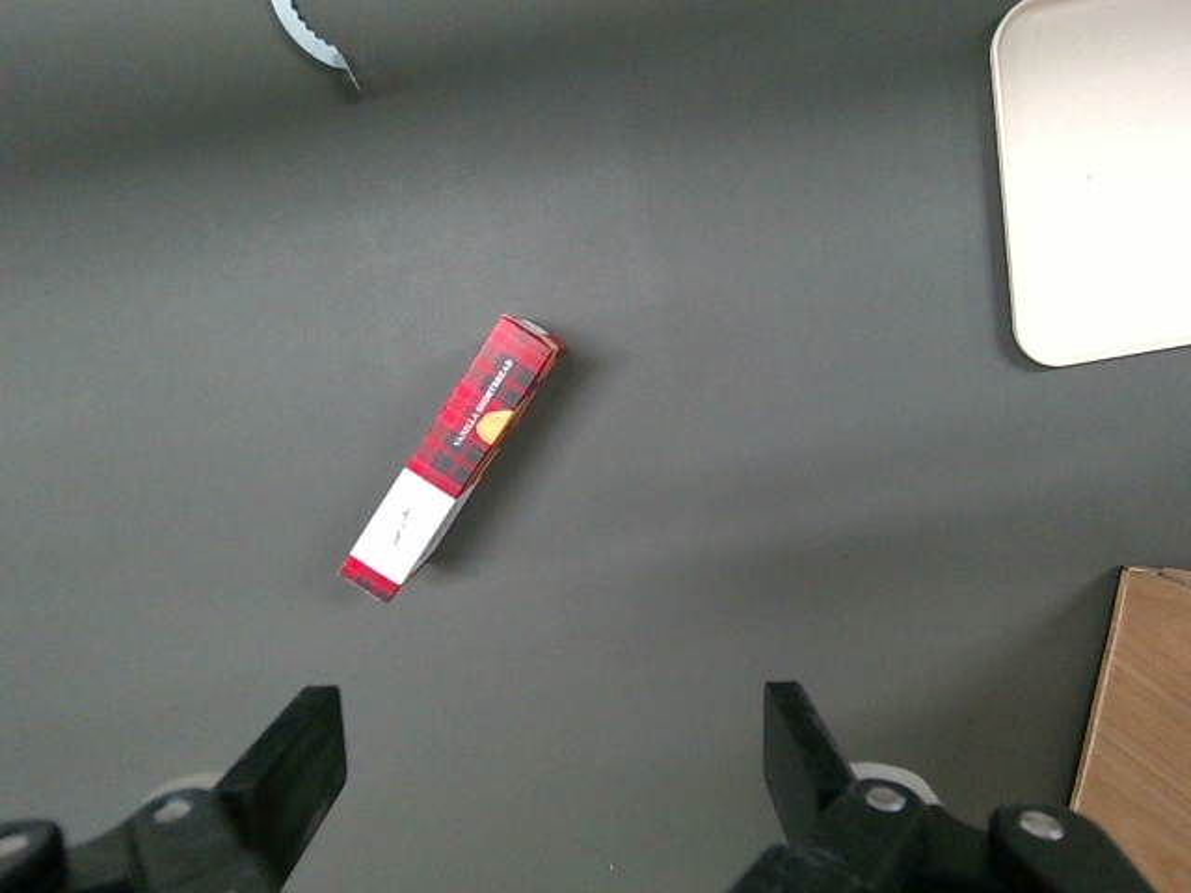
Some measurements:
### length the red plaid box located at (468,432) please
210 mm

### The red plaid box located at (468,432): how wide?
45 mm

